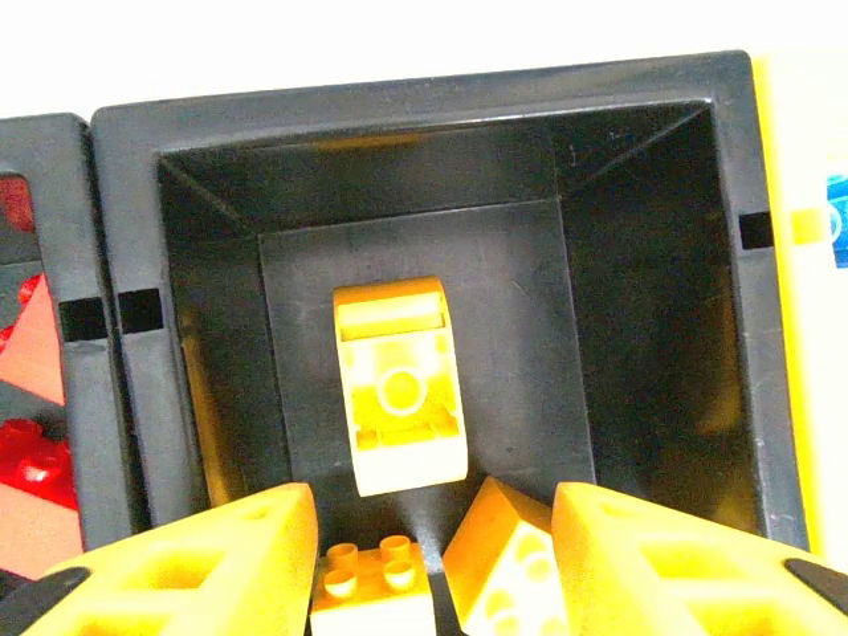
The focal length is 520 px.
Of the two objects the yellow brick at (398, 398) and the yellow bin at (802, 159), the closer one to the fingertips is the yellow brick.
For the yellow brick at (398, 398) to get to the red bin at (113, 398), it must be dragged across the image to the left.
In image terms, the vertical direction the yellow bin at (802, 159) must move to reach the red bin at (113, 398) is down.
